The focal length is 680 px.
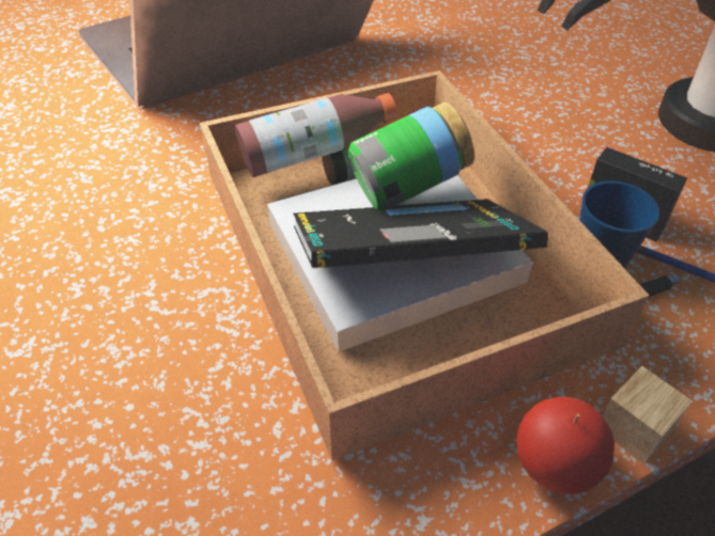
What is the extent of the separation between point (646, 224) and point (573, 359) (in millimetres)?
168

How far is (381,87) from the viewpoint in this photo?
81.4cm

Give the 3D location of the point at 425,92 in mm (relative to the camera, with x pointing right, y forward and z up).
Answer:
(86, 846, 220)

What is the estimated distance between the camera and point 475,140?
2.593ft

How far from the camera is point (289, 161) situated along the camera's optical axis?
2.395ft

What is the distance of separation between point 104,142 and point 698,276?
0.712m

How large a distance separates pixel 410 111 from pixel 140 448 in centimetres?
51.5

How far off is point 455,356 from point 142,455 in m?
0.286

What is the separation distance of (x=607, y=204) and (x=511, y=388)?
0.769 ft

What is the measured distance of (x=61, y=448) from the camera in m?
0.572

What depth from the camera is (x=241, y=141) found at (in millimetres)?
727

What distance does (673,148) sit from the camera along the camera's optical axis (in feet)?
2.806

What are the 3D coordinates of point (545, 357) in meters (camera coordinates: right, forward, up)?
(0.165, 0.589, -0.078)

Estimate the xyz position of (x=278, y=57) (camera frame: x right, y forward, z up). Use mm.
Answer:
(-112, 970, 300)

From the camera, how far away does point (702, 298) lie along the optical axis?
2.240 ft

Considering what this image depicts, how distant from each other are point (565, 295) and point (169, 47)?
0.540m

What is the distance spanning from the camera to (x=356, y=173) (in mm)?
701

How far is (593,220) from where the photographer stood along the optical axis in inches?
25.52
